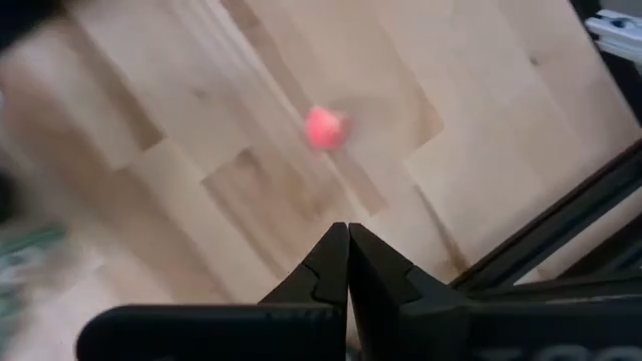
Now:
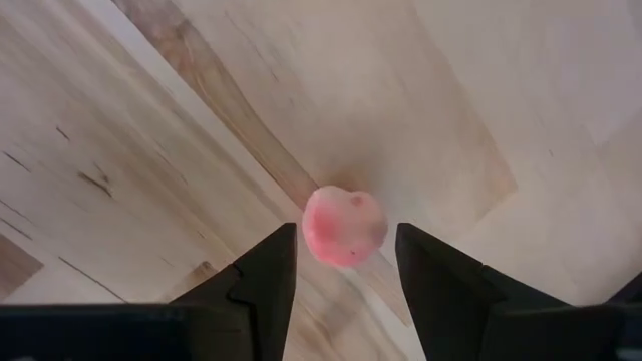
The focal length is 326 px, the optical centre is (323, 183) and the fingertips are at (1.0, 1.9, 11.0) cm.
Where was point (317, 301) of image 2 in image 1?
[312, 187]
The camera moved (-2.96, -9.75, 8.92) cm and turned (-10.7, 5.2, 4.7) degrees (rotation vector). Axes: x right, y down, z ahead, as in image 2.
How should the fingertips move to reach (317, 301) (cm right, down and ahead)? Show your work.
Same point in image 1: (312, 187)
Lens distortion: small
Corrected for the turn = (312, 187) rotated by (10.7, -5.2, -4.7) degrees = (280, 128)
Shift in y = 128 − 301 = -173 px
Pixels from centre = 128 − 183 = -55 px
Depth = (focal length × move down − pixels from centre × move ahead) ÷ shift = (326 × (-9.75) − (-55) × 8.92) ÷ (-173) = (-3178.5 − (-490.6)) ÷ (-173) = -2687.9 ÷ (-173) = 15.5 cm
Right of the camera = (x − centre x) × depth ÷ focal length = (317 − 323) × 15.5 ÷ 326 = -0.3 cm
Down from the camera = (y − centre y) × depth ÷ focal length = (301 − 183) × 15.5 ÷ 326 = 5.6 cm
Offset = (right, down, depth) − fingertips = (-0.3, 5.6, 15.5) − (1.0, 1.9, 11.0) = (-1.3, 3.7, 4.5) cm
If I closed now, would that point be between the fingertips? no
